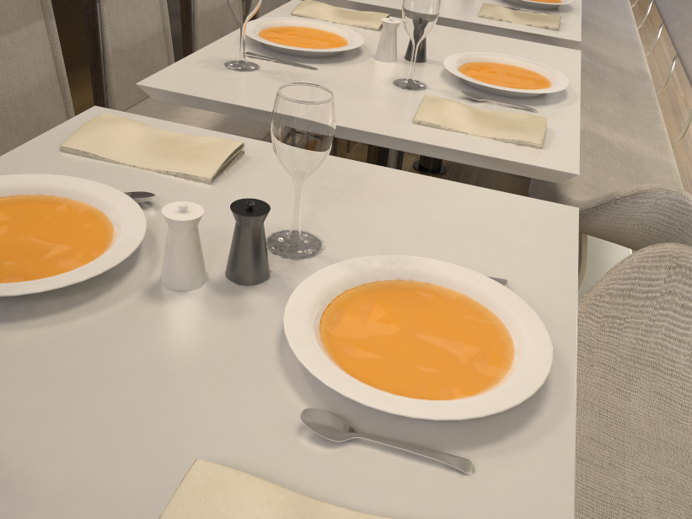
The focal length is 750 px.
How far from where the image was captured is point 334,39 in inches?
78.6

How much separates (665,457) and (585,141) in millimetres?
1345

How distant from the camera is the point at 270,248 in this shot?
3.49 feet

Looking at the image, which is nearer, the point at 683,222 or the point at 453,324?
the point at 453,324

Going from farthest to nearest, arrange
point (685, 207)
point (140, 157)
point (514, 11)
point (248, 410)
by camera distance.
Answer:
point (514, 11) > point (685, 207) > point (140, 157) > point (248, 410)

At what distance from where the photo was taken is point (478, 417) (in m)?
0.76

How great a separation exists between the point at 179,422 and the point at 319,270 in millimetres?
291

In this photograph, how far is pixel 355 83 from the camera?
1751 millimetres

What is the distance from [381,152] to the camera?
79.1 inches

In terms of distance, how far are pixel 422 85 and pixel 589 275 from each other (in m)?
1.12

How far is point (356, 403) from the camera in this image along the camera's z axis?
809 millimetres

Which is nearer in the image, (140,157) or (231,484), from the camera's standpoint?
(231,484)

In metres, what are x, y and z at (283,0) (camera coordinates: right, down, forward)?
(-0.28, -1.18, 3.38)

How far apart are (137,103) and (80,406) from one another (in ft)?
5.64

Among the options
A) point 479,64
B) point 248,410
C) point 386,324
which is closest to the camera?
point 248,410

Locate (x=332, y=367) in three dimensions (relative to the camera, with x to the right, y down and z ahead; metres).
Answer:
(-0.01, 0.12, 0.81)

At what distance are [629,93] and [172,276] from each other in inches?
101

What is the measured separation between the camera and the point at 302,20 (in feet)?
6.83

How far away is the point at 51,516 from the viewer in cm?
65

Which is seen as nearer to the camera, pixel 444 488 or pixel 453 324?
pixel 444 488

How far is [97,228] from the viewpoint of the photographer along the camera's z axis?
40.6 inches

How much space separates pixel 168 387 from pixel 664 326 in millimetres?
942

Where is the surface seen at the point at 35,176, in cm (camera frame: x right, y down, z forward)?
(-46, -12, 112)
